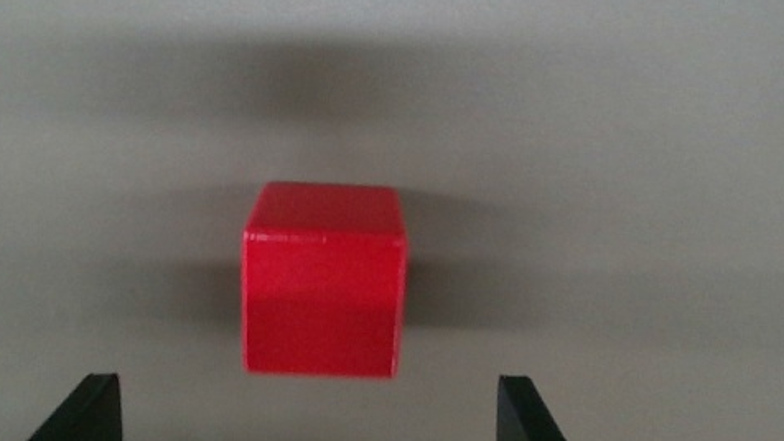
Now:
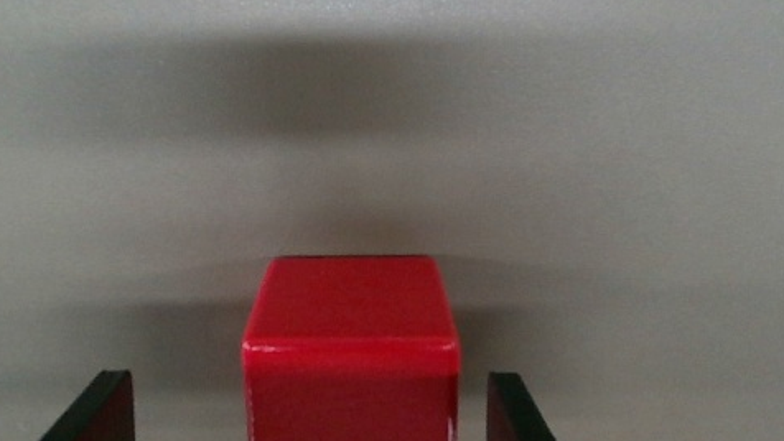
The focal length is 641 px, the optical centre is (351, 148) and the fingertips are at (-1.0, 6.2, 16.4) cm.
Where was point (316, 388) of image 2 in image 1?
[297, 269]
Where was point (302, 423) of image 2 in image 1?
[285, 296]
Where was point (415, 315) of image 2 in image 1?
[376, 222]
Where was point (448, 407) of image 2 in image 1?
[397, 288]
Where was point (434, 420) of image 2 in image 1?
[386, 297]
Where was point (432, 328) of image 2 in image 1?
[388, 230]
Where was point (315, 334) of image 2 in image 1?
[298, 229]
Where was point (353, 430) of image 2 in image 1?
[324, 303]
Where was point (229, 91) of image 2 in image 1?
[231, 71]
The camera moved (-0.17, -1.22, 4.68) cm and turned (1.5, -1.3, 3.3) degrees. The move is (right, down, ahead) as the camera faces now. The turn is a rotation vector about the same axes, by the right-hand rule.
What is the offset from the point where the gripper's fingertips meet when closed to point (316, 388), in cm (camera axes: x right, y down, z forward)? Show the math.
In image 1: (297, 269)
Lens distortion: small
Without the rotation = (297, 269) rotated by (-1.5, 1.3, -3.3) degrees = (319, 289)
Parallax in y = 289 - 388 = -99 px
Pixels from centre = 289 - 148 = 141 px
Depth = (focal length * move down - pixels from centre * move ahead) / parallax = (641 * (-1.22) - 141 * 4.68) / (-99) = (-782.02 - 659.88) / (-99) = -1441.9 / (-99) = 14.6 cm
Right of the camera = (x - centre x) * depth / focal length = (316 - 351) * 14.6 / 641 = -0.8 cm
Down from the camera = (y - centre y) * depth / focal length = (388 - 148) * 14.6 / 641 = 5.5 cm
From the fingertips = (right, down, depth) - fingertips = (-0.8, 5.5, 14.6) - (-1.0, 6.2, 16.4) = (0.2, -0.7, -1.8) cm
Between the fingers? yes
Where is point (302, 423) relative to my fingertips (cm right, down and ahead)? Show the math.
In image 1: (285, 296)
Lens distortion: small
Without the rotation = (285, 296) rotated by (-1.5, 1.3, -3.3) degrees = (308, 317)
Parallax in y = 317 - 423 = -106 px
Pixels from centre = 317 - 148 = 169 px
Depth = (focal length * move down - pixels from centre * move ahead) / parallax = (641 * (-1.22) - 169 * 4.68) / (-106) = (-782.02 - 790.92) / (-106) = -1572.94 / (-106) = 14.8 cm
Right of the camera = (x - centre x) * depth / focal length = (302 - 351) * 14.8 / 641 = -1.1 cm
Down from the camera = (y - centre y) * depth / focal length = (423 - 148) * 14.8 / 641 = 6.3 cm
From the fingertips = (right, down, depth) - fingertips = (-1.1, 6.3, 14.8) - (-1.0, 6.2, 16.4) = (-0.1, 0.1, -1.6) cm
Between the fingers? yes
